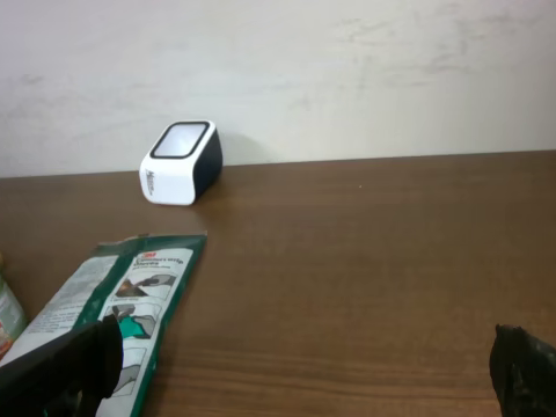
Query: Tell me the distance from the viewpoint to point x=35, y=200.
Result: Approx. 63.8 cm.
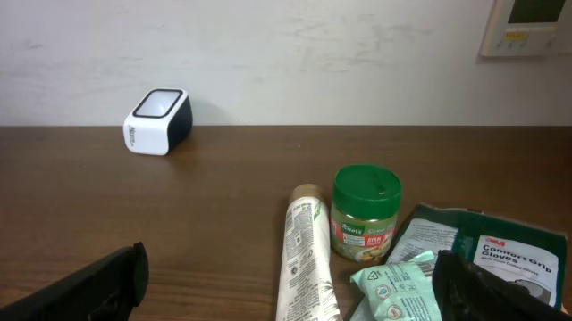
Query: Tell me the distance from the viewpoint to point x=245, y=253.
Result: Approx. 31.8 cm.
